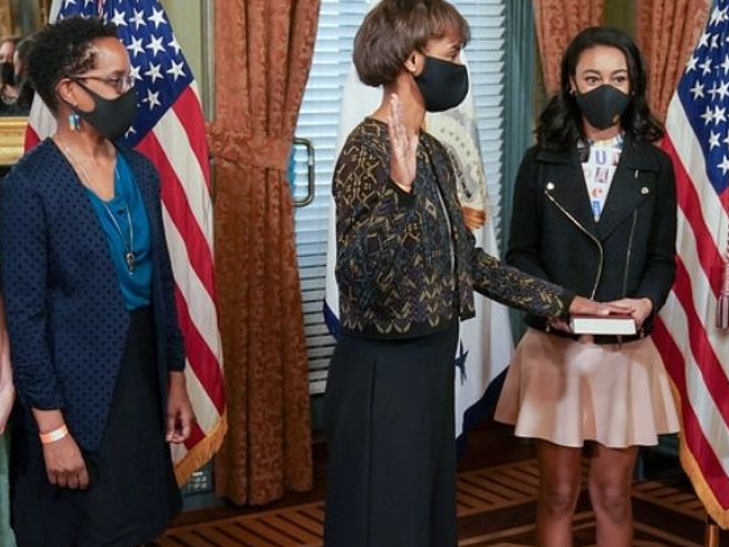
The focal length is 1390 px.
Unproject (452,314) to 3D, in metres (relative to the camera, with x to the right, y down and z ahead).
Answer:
(0.18, 0.08, 2.76)

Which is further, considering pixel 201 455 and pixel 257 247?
pixel 257 247

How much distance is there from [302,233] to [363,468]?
2.57 m

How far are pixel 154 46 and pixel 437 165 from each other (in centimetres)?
125

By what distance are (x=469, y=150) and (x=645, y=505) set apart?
162 centimetres

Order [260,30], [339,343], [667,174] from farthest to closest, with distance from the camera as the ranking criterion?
[260,30] > [667,174] > [339,343]

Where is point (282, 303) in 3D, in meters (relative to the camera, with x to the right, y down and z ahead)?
(-0.29, 0.11, 4.92)

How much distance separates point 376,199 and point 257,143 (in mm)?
2232

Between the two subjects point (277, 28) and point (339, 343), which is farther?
point (277, 28)

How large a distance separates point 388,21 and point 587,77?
78 centimetres

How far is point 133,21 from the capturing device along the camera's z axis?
3757 mm

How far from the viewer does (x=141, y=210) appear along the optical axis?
3.05 metres

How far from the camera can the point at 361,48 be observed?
2765 mm

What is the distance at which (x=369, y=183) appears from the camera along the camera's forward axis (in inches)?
103

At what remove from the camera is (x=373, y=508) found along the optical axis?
8.96 ft

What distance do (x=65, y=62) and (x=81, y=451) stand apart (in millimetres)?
812

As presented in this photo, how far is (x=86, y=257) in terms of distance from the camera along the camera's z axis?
2.87 meters

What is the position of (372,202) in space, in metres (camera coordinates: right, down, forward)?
(0.02, -0.13, 2.61)

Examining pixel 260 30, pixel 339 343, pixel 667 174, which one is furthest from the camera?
pixel 260 30

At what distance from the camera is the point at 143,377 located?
3.03m

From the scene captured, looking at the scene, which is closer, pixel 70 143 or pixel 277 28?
pixel 70 143

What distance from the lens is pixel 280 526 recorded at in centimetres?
473

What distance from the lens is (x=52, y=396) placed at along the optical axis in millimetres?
2829
